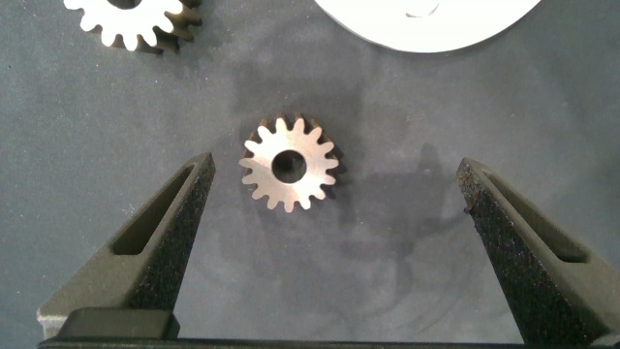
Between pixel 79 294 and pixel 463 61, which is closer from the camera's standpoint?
pixel 79 294

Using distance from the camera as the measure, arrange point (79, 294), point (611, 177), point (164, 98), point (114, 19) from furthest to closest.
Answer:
point (611, 177), point (164, 98), point (114, 19), point (79, 294)

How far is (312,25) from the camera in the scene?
0.461 ft

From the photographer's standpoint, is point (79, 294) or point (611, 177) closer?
point (79, 294)

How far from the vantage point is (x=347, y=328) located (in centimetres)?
19.5

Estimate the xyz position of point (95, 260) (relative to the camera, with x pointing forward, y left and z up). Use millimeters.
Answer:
(73, 50, -20)

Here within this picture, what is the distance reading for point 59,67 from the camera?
13.7 cm

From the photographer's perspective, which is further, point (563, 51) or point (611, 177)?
point (611, 177)

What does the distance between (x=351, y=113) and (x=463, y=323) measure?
15.7cm

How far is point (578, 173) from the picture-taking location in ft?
0.58

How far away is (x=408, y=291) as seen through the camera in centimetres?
19.1

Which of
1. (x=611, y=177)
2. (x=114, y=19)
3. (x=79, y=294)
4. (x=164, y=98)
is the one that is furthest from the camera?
(x=611, y=177)

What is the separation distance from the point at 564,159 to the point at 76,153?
253mm

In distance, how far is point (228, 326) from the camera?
0.19 metres

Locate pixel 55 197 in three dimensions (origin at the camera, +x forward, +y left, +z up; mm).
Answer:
(154, 125, -11)

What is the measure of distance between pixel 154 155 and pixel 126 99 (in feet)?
0.09

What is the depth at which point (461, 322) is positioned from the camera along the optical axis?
20.2 centimetres

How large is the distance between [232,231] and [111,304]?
4.13 inches

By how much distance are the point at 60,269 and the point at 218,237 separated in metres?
0.09

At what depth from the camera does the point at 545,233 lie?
87mm

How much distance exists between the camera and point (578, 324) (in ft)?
0.21

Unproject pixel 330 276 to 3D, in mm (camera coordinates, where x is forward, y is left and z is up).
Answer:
(183, -12, -60)

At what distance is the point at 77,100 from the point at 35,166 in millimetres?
40
